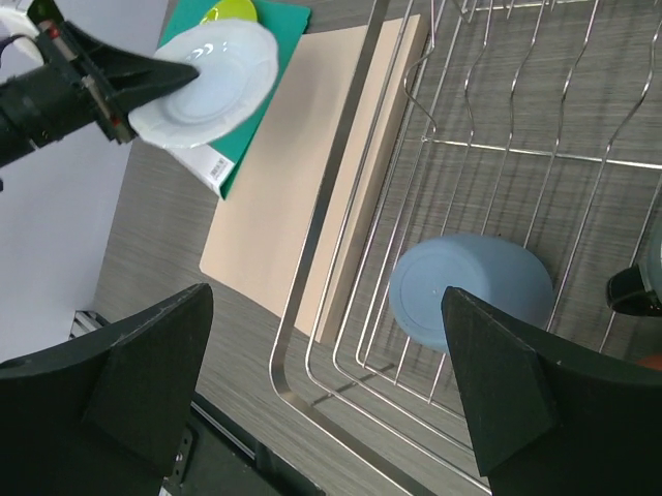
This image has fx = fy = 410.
**If the light blue cup @ [490, 268] had to go to where the rack @ [528, 145] is, what would the move be in the camera's left/right, up/down and forward/back directions?
(A) 72 mm left, 87 mm down and 110 mm forward
(B) 72 mm left, 87 mm up and 110 mm forward
(C) 72 mm right, 87 mm down and 110 mm forward
(D) 72 mm right, 87 mm up and 110 mm forward**
D

**which way does the rack @ [528, 145] need to move to get to the pale plate @ [233, 52]? left or right?
(A) right
(B) left**
B

**With respect to the camera, is the light blue cup @ [490, 268] moved farther or closer when it's brought to the pale plate @ [233, 52]?
(A) closer
(B) farther**
B

**On screen, must the light blue cup @ [490, 268] move down or up to reach the pale plate @ [233, 52]?
(A) down
(B) up**
B

